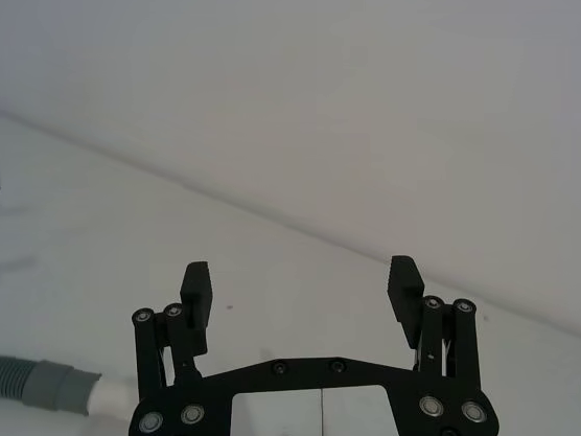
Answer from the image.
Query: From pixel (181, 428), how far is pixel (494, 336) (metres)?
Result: About 0.375 m apart.
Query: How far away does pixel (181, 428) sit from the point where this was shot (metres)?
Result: I'd estimate 0.100 m.
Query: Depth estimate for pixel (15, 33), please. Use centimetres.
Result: Its depth is about 47.6 cm.
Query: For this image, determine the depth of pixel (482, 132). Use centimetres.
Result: Close to 37.8 cm.
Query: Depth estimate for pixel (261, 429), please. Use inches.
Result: Maybe 3.9 in.
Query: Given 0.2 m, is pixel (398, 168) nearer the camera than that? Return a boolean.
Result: False
